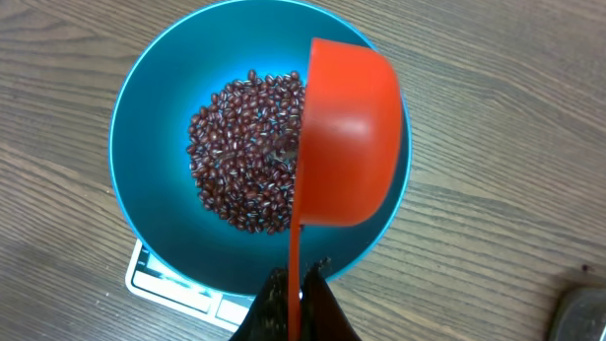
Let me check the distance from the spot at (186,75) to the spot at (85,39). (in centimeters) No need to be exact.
15 centimeters.

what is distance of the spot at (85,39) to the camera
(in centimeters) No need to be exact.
28 centimeters.

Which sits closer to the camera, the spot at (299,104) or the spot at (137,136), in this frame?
The spot at (137,136).

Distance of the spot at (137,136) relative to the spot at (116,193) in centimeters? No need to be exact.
4 centimeters.

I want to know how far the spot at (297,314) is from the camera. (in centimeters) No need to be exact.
7 centimeters.

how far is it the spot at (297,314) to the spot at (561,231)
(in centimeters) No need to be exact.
31 centimeters.

